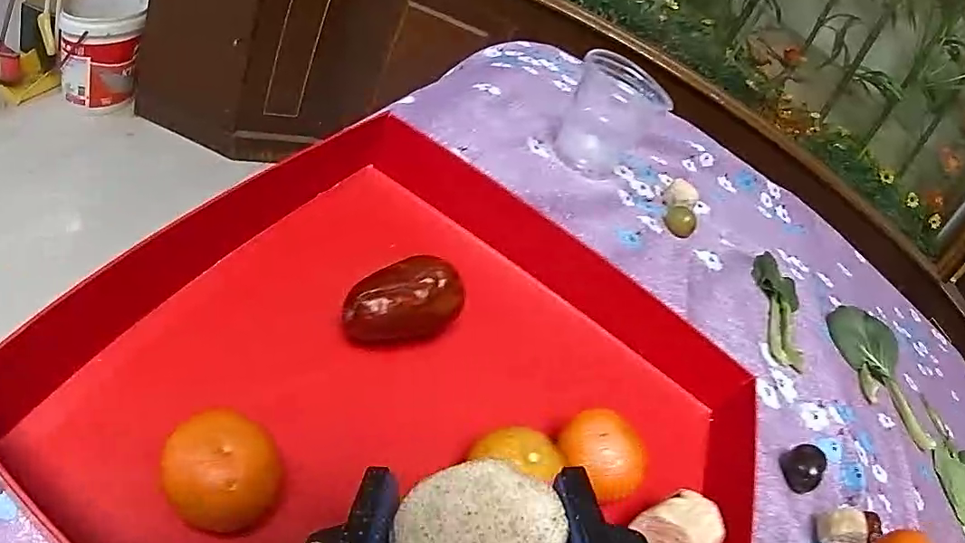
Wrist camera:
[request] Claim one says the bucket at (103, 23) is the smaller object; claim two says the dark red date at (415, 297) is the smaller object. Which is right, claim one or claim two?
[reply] Claim two
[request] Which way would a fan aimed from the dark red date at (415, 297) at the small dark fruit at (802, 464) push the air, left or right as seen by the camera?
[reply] Right
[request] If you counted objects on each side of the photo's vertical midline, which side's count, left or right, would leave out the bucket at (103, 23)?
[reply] Right
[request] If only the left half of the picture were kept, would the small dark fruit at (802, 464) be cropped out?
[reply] Yes
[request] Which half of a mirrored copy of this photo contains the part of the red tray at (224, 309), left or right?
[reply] Right
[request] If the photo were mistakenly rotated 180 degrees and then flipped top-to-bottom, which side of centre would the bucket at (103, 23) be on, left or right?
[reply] Right
